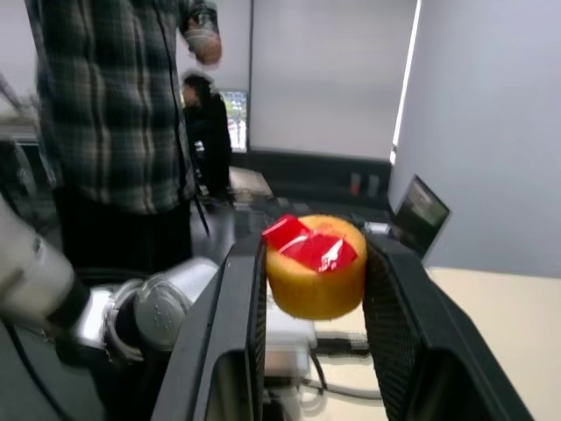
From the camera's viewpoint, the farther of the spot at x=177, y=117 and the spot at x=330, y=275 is the spot at x=177, y=117.
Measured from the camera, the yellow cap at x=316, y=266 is 8.6 centimetres away.
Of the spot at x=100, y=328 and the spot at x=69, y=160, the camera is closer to the spot at x=100, y=328.
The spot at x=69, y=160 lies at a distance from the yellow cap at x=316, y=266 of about 69.5 centimetres.
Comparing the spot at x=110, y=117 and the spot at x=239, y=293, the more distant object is the spot at x=110, y=117.
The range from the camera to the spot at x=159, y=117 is 70.8 centimetres.
